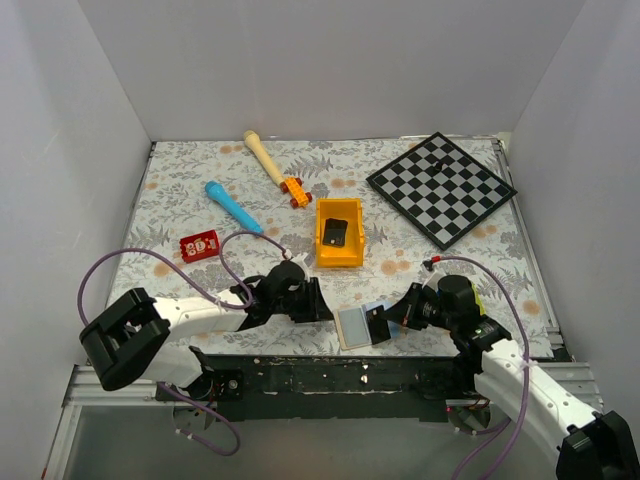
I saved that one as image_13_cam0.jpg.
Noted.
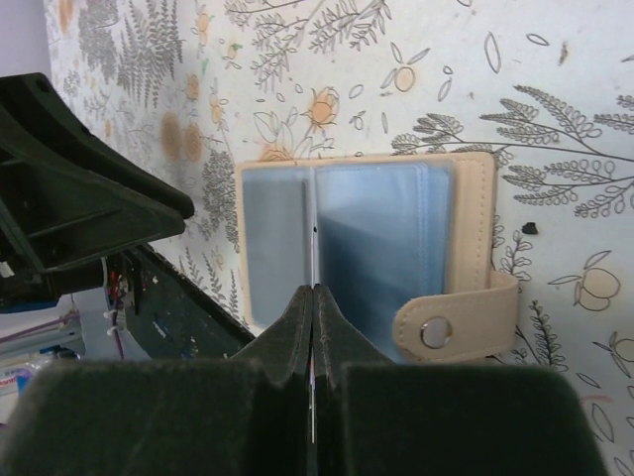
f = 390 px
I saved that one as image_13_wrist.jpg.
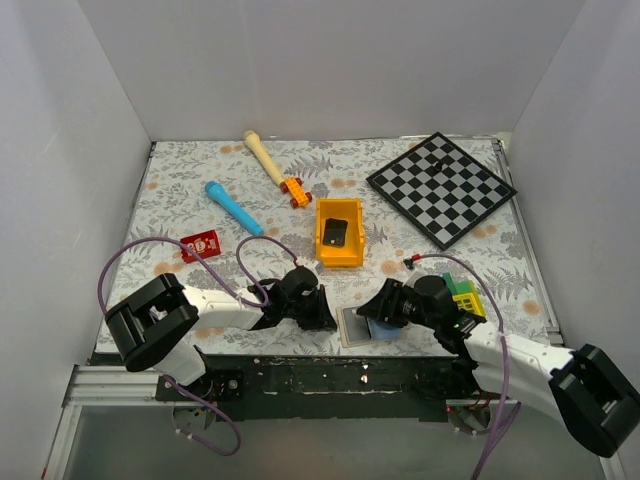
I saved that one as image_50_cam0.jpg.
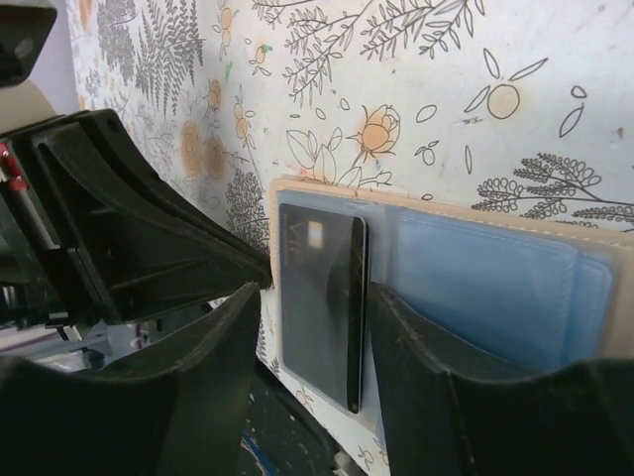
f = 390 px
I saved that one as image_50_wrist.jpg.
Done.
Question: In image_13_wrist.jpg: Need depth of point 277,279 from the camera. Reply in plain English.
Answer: The estimated depth of point 277,279 from the camera is 22.2 centimetres.

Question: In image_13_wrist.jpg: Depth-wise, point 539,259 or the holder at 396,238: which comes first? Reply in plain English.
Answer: The nearer to the camera, of point 539,259 and the holder at 396,238, is point 539,259.

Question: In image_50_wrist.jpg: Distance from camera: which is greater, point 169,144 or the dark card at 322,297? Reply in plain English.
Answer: Of point 169,144 and the dark card at 322,297, the camera is farther from point 169,144.

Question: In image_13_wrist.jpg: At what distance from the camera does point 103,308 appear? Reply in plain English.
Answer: The distance between the lens and point 103,308 is 59.8 centimetres.

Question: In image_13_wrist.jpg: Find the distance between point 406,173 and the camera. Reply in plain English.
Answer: The range from the camera to point 406,173 is 14.8 centimetres.

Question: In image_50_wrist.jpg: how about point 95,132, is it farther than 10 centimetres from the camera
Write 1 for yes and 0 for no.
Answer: 1

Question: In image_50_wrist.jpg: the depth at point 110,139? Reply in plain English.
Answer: Point 110,139 is at a depth of 19.0 centimetres.

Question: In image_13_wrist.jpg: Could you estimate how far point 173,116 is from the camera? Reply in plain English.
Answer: Seen from the camera, point 173,116 lies at a depth of 31.0 centimetres.

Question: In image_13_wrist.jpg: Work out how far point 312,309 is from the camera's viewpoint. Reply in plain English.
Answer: The estimated depth of point 312,309 from the camera is 11.5 centimetres.

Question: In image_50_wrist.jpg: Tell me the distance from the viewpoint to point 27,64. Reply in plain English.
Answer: Along the camera's viewing axis, point 27,64 is 17.5 centimetres out.

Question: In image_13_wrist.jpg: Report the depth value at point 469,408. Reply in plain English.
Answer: Point 469,408 is at a depth of 3.1 centimetres.

